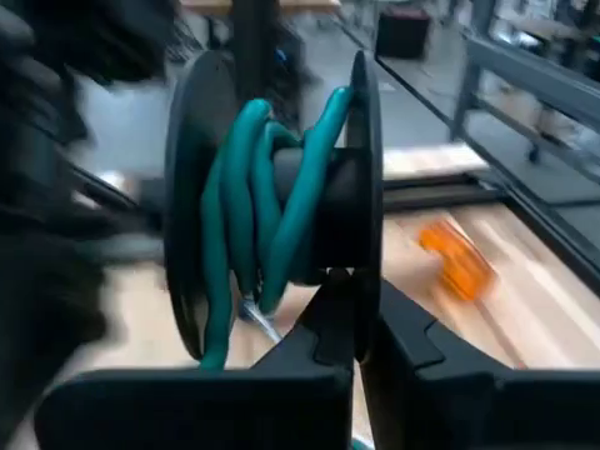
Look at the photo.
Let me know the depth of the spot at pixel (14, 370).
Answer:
10.6 cm
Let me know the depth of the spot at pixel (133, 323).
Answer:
43.1 cm
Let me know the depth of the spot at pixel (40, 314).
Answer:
11.4 cm
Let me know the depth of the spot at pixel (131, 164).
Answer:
211.7 cm
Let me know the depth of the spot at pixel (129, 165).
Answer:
210.4 cm
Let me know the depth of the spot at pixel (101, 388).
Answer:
3.5 cm
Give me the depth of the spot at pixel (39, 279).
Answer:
11.1 cm
